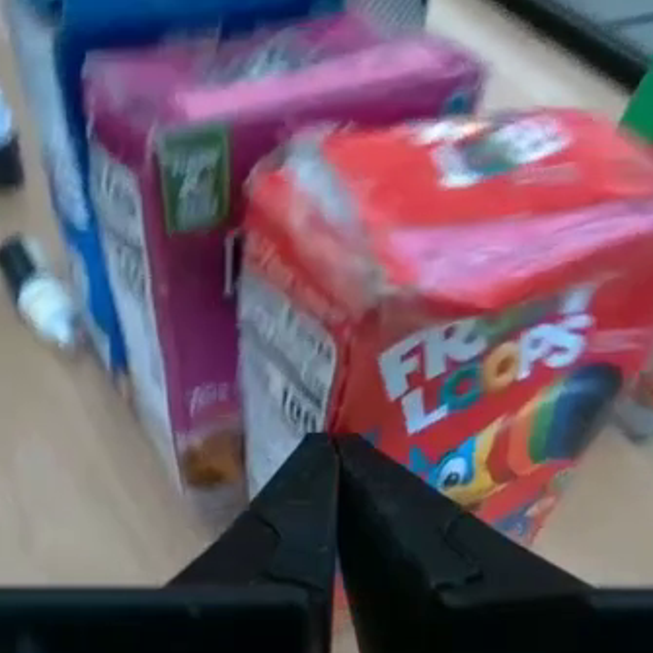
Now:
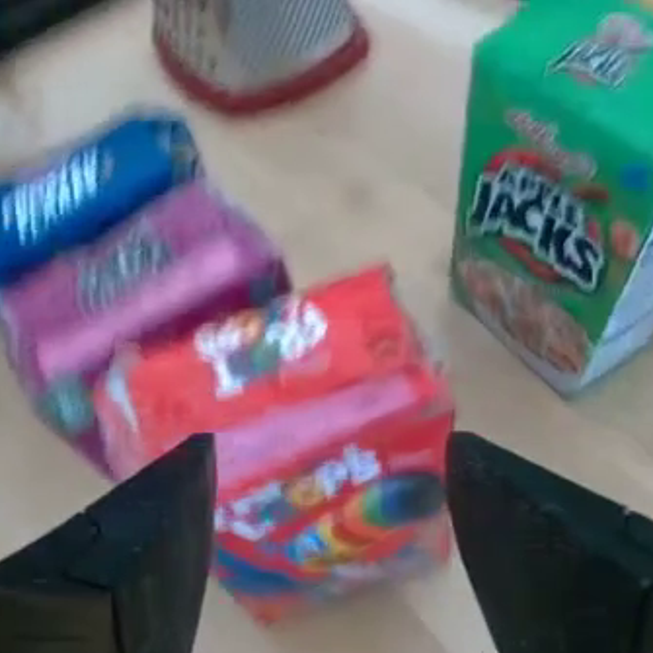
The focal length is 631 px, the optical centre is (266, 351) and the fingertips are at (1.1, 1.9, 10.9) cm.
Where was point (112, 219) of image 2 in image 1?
[236, 27]
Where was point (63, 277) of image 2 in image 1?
[180, 59]
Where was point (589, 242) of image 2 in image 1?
out of view
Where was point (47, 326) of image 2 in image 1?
[182, 80]
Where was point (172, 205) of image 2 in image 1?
[322, 24]
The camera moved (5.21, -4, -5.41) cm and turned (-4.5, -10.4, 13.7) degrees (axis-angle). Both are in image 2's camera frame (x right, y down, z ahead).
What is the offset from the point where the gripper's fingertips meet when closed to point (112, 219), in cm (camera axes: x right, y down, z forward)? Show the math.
In image 1: (236, 27)
Lens distortion: small
With the camera's turn undone = (236, 27) rotated by (4.5, 10.4, -13.7) degrees = (266, -33)
Shift in y = -33 − 219 = -252 px
Pixels from centre = -33 − 351 = -384 px
Depth = (focal length × move down − pixels from centre × move ahead) ÷ shift = (631 × (-4) − (-384) × (-5.41)) ÷ (-252) = (-2524 − 2077.44) ÷ (-252) = -4601.44 ÷ (-252) = 18.3 cm
Right of the camera = (x − centre x) × depth ÷ focal length = (112 − 266) × 18.3 ÷ 631 = -4.5 cm
Down from the camera = (y − centre y) × depth ÷ focal length = (219 − 351) × 18.3 ÷ 631 = -3.8 cm
Offset = (right, down, depth) − fingertips = (-4.5, -3.8, 18.3) − (1.1, 1.9, 10.9) = (-5.6, -5.7, 7.4) cm
If I closed now, would that point be between the fingertips? no
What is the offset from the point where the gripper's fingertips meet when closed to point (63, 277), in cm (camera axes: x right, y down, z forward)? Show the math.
In image 1: (180, 59)
Lens distortion: small
With the camera's turn undone = (180, 59) rotated by (4.5, 10.4, -13.7) degrees = (219, 19)
Shift in y = 19 − 277 = -258 px
Pixels from centre = 19 − 351 = -332 px
Depth = (focal length × move down − pixels from centre × move ahead) ÷ shift = (631 × (-4) − (-332) × (-5.41)) ÷ (-258) = (-2524 − 1796.12) ÷ (-258) = -4320.12 ÷ (-258) = 16.7 cm
Right of the camera = (x − centre x) × depth ÷ focal length = (63 − 266) × 16.7 ÷ 631 = -5.4 cm
Down from the camera = (y − centre y) × depth ÷ focal length = (277 − 351) × 16.7 ÷ 631 = -2.0 cm
Offset = (right, down, depth) − fingertips = (-5.4, -2.0, 16.7) − (1.1, 1.9, 10.9) = (-6.5, -3.9, 5.8) cm
If I closed now, would that point be between the fingertips? no
